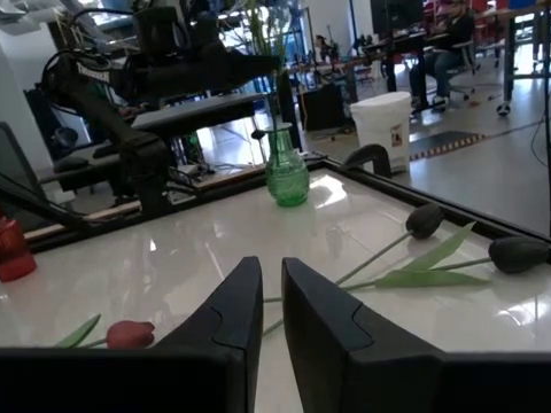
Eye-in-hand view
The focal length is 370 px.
with the leaf near x=449, y=246 as reference, is the red tulip near x=127, y=333 up or down in the image
down

In which horizontal direction in the image should the gripper be moved to line up with the red tulip near x=127, y=333?
left

Which sideways move, left or right, lines the gripper up with the stem near x=472, y=263?
right

in the image, relative to the red tulip near x=127, y=333, is the leaf near x=449, y=246 left or right?
right

To reach the red tulip near x=127, y=333, which way would the dark bud near x=518, y=252 need to slide across the image, right or left?
left

Considering only the image's vertical axis, to reach the dark bud near x=518, y=252, which way does the red tulip near x=127, y=333 need to move?
up

